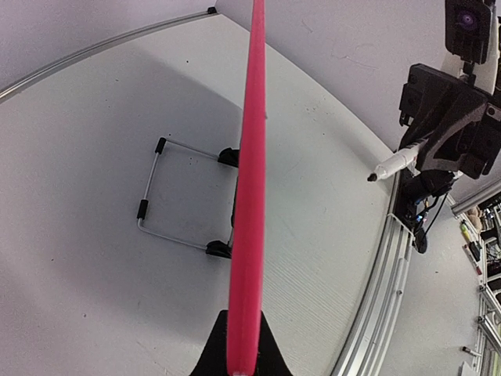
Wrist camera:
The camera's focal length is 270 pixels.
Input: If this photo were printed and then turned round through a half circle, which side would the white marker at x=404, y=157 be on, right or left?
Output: Left
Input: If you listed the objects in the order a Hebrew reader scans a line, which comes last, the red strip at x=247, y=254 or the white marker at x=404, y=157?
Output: The red strip
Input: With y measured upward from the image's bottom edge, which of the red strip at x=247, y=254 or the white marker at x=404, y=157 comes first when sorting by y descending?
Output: The white marker
